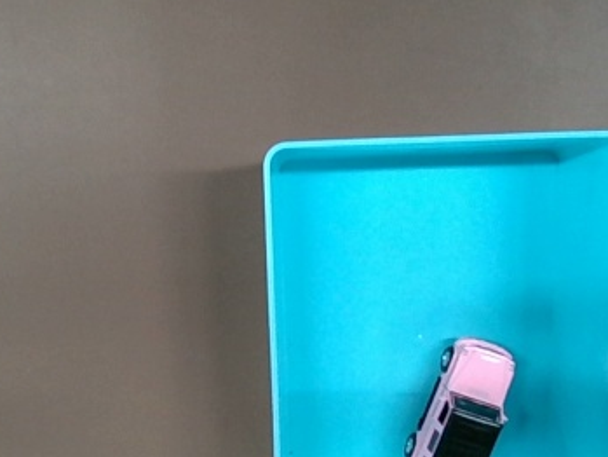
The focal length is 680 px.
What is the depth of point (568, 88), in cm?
51.9
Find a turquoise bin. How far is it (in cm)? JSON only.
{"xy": [410, 243], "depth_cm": 54.1}
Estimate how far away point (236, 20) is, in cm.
51.3
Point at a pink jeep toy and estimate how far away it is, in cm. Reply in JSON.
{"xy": [448, 450], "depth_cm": 51.4}
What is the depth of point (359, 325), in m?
0.554
